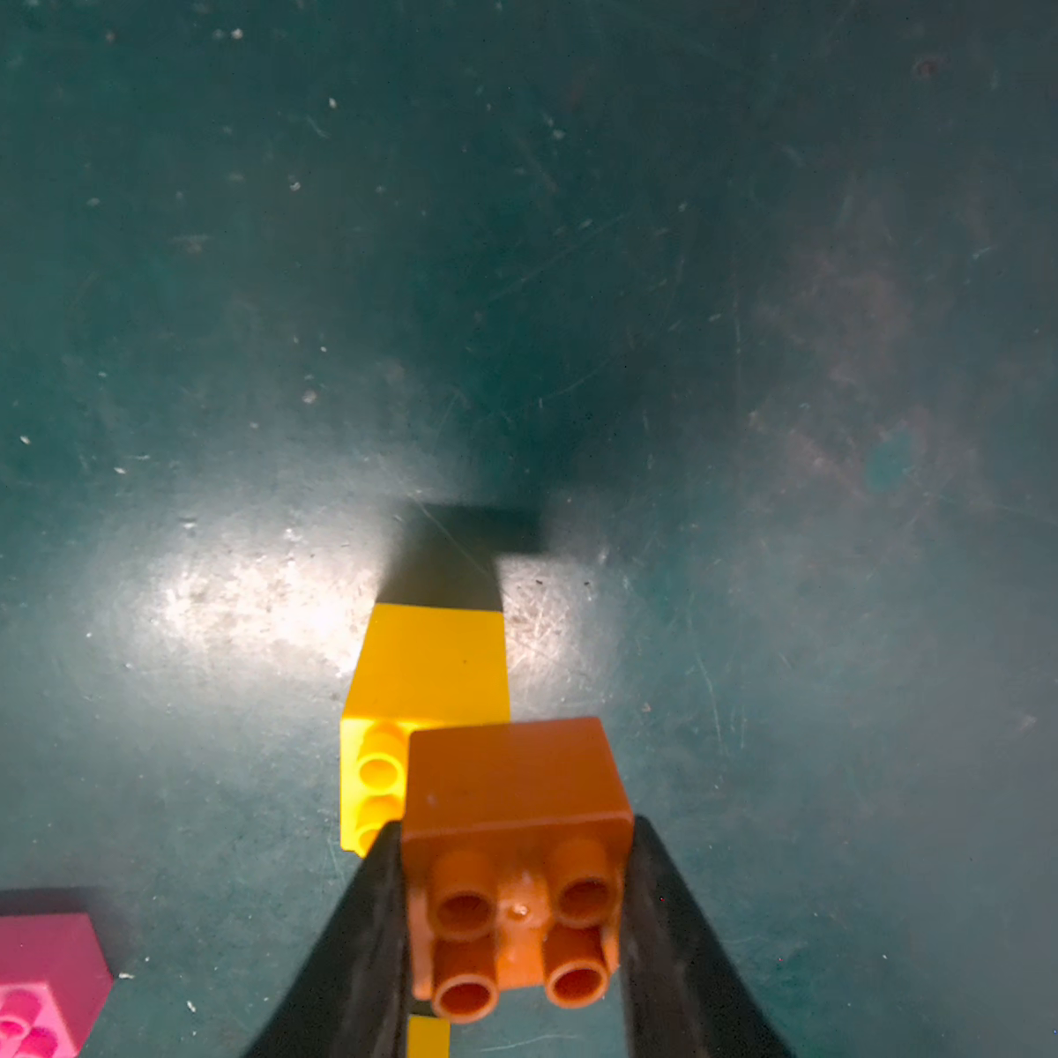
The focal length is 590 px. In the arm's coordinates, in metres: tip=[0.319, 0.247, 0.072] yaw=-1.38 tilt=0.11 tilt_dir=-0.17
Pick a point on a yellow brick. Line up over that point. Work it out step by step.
Yellow brick: at (430, 677)
Going straight down, the gripper lands at: (499, 860)
Gap right in the image ≈ -0.013 m
Gap up in the image ≈ 0.010 m
Image right, in the arm's axes = (cos(yaw), sin(yaw)) = (cos(-1.38), sin(-1.38)) = (0.190, -0.982)
Image up, in the arm's axes = (-sin(yaw), cos(yaw)) = (0.982, 0.190)
Move = gap right × image right + gap up × image up = -0.013 × (0.190, -0.982) + 0.010 × (0.982, 0.190) = (0.007, 0.015) m
Target = tip + move = (0.319, 0.247) + (0.007, 0.015) = (0.326, 0.262) m
Distance to move = √(0.007² + 0.015²) = 0.017 m
Lined up before moving (within 0.02 m)? 0.017 < 0.02, so yes
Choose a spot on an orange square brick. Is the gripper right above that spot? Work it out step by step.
Orange square brick: at (518, 817)
Going straight down, the gripper lands at: (499, 860)
Gap right in the image ≈ 0.001 m
Gap up in the image ≈ 0.023 m
Image right, in the arm's axes = (cos(yaw), sin(yaw)) = (cos(-1.38), sin(-1.38)) = (0.190, -0.982)
Image up, in the arm's axes = (-sin(yaw), cos(yaw)) = (0.982, 0.190)
Move = gap right × image right + gap up × image up = 0.001 × (0.190, -0.982) + 0.023 × (0.982, 0.190) = (0.023, 0.003) m
Target = tip + move = (0.319, 0.247) + (0.023, 0.003) = (0.342, 0.250) m
Distance to move = √(0.023² + 0.003²) = 0.023 m
Lined up (within 0.02 m)? 0.023 ≥ 0.02, so no
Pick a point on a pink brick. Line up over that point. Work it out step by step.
Pink brick: at (19, 994)
Going straight down, the gripper lands at: (499, 860)
Gap right in the image ≈ -0.129 m
Gap up in the image ≈ -0.090 m
Image right, in the arm's axes = (cos(yaw), sin(yaw)) = (cos(-1.38), sin(-1.38)) = (0.190, -0.982)
Image up, in the arm's axes = (-sin(yaw), cos(yaw)) = (0.982, 0.190)
Move = gap right × image right + gap up × image up = -0.129 × (0.190, -0.982) + (-0.090) × (0.982, 0.190) = (-0.113, 0.110) m
Target = tip + move = (0.319, 0.247) + (-0.113, 0.110) = (0.206, 0.357) m
Distance to move = √((-0.113)² + 0.110²) = 0.158 m
Lined up before moving (within 0.02 m)? 0.158 ≥ 0.02, so no
